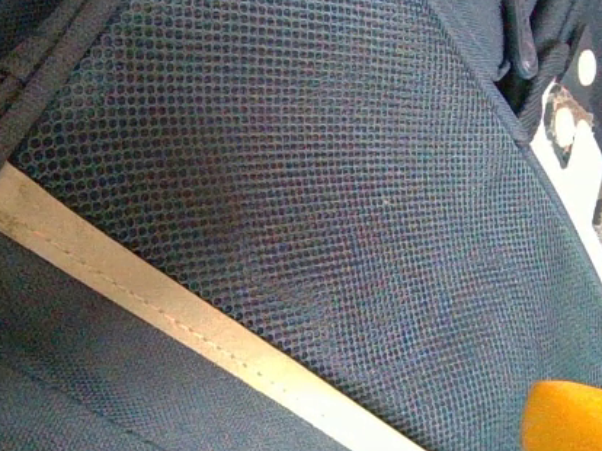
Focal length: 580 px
L/R offset to the backpack at 263,159 from the tips? No need to be exact.
Answer: right: 2 mm
How much further along its pointing direction must the tool tip go to reach the level of the backpack at 263,159? No need to be exact.
Answer: 48 mm
The zipper at 521,47 relative to the end effector axis, up/down, as seen from the wrist camera? No need to be exact.
Answer: up: 33 mm
